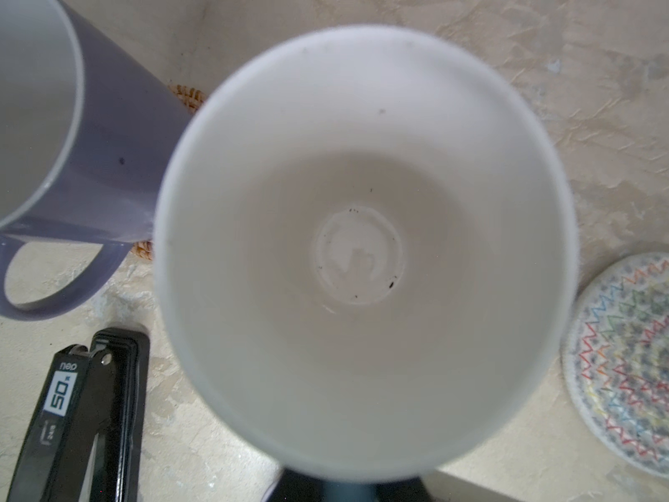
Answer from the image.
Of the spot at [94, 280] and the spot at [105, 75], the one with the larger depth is the spot at [94, 280].
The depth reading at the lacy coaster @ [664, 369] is 13.4 centimetres.
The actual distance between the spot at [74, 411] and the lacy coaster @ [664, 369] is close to 30.4 centimetres.
